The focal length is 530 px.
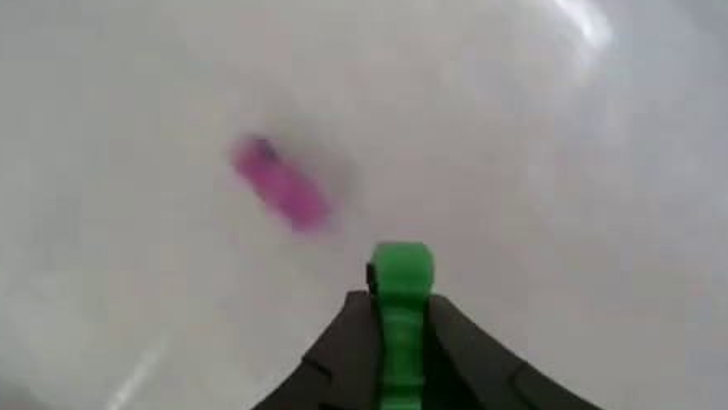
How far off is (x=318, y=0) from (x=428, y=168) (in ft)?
0.19

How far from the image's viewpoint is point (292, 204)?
0.532 ft

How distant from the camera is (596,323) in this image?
151mm

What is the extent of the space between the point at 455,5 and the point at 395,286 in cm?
8.8

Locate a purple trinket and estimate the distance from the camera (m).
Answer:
(279, 184), 0.162 m

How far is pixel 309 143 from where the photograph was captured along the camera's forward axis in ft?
0.52

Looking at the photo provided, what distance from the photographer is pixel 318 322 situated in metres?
0.16

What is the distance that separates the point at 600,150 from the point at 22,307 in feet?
0.64

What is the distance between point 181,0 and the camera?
0.535 feet

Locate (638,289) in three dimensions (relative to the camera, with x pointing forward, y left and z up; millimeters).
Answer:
(148, -76, -23)

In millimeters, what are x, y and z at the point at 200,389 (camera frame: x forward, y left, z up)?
(171, 54, -61)

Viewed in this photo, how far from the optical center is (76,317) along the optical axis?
176mm

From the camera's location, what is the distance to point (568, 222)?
0.15 meters

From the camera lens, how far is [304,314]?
0.16 metres
